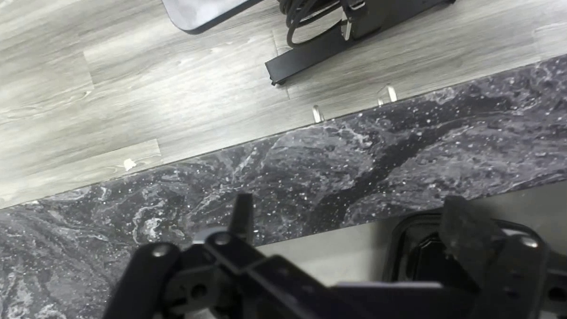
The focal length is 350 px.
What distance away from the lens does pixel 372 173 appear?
270mm

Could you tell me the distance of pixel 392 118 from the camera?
0.866ft

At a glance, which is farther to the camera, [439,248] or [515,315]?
[439,248]

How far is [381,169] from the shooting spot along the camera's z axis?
0.269 m

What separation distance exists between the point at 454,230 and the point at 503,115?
14.9cm

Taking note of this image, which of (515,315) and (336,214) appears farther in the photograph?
(336,214)

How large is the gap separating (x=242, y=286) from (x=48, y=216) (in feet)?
1.000

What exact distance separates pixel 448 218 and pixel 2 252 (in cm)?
39.3

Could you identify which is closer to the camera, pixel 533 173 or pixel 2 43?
pixel 533 173

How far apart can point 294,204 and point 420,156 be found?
104mm

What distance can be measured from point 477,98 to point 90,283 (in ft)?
1.202

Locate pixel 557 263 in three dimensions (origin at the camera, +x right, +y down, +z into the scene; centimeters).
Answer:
(8.9, 3.4, 11.2)

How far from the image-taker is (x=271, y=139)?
0.278 meters

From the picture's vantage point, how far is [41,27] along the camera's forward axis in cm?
56.6

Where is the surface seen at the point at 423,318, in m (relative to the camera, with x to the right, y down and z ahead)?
(0.034, 0.038, 0.083)

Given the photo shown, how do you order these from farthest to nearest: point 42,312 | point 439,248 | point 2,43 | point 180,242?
point 2,43
point 439,248
point 42,312
point 180,242

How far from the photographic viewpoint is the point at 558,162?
0.253 meters

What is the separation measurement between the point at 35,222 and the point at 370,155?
30.9 centimetres

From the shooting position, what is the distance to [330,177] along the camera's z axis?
0.275 metres

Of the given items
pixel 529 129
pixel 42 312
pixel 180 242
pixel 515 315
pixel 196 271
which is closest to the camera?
pixel 515 315

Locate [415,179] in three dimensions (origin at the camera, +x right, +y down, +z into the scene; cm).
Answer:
(10.1, 1.5, 26.7)

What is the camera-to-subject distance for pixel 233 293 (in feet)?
0.364

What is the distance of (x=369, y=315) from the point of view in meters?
0.073
